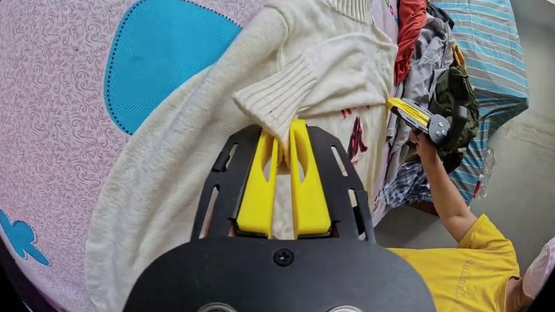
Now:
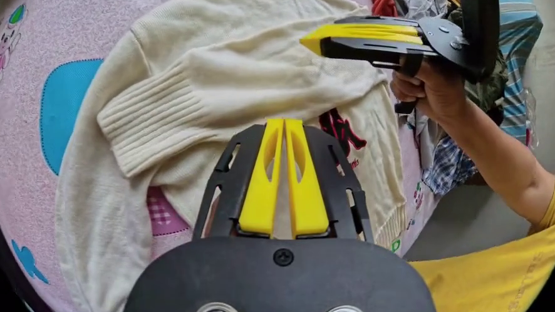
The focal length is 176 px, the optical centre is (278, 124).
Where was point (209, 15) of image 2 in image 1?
[318, 22]
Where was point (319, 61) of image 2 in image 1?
[364, 84]
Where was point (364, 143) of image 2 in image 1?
[366, 148]
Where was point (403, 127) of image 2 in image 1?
[385, 144]
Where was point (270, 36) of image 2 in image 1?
[347, 56]
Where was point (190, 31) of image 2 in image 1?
[307, 31]
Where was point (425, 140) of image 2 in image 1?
[395, 159]
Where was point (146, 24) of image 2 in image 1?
[292, 12]
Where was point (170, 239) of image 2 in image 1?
hidden
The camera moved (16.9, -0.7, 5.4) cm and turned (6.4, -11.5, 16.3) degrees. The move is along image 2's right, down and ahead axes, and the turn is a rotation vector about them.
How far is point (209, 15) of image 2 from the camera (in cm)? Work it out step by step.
Same point in image 1: (318, 22)
Lens distortion: too large to triangulate
Depth by eye ≈ 20.7 cm
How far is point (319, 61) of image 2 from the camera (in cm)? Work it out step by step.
Same point in image 1: (364, 84)
Lens distortion: too large to triangulate
Depth by eye ≈ 28.3 cm
